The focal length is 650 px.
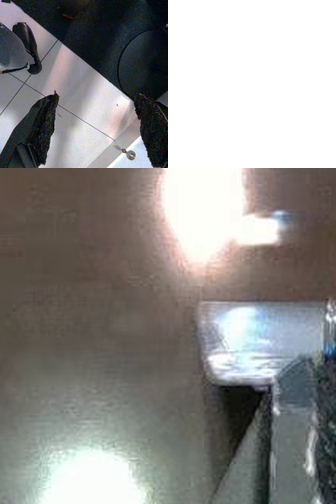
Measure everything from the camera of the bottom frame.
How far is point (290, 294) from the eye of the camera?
0.25m

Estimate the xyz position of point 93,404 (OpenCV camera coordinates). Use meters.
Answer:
(-0.023, 0.021, 0.216)

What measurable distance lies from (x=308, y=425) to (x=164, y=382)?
0.447 feet

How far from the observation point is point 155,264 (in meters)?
0.27

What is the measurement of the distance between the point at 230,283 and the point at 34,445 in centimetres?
10.0

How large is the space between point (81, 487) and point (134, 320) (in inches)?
2.77

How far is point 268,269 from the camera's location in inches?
10.40

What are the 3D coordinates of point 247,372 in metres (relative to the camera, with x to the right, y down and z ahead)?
(0.026, 0.011, 0.207)

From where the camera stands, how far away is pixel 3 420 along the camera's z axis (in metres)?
0.21

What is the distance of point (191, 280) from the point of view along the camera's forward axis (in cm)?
26.0

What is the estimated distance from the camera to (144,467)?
0.654ft

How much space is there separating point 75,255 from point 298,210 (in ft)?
0.35

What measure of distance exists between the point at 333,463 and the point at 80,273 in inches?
7.56

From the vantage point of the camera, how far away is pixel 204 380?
0.733 ft

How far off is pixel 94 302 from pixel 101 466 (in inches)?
2.84

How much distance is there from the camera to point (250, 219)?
29.5cm

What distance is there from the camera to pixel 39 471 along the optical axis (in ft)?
0.65

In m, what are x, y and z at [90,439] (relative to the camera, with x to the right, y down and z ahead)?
(-0.023, 0.031, 0.207)
